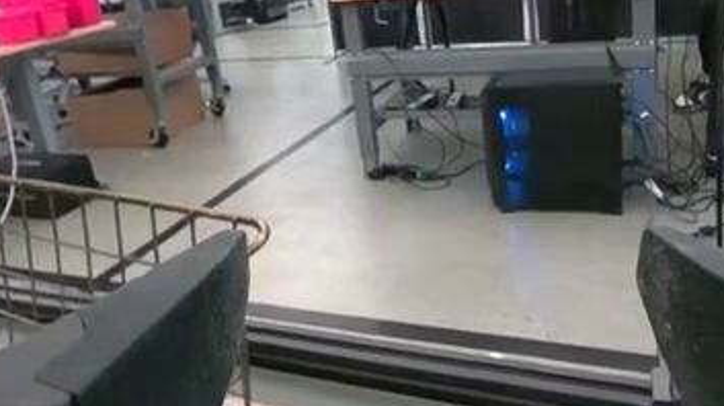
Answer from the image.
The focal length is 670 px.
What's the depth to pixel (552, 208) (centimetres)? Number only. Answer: 240
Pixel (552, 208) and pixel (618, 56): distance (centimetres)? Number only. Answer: 59
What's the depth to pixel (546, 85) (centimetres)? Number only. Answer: 224
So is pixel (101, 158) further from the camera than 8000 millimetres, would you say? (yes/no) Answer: no
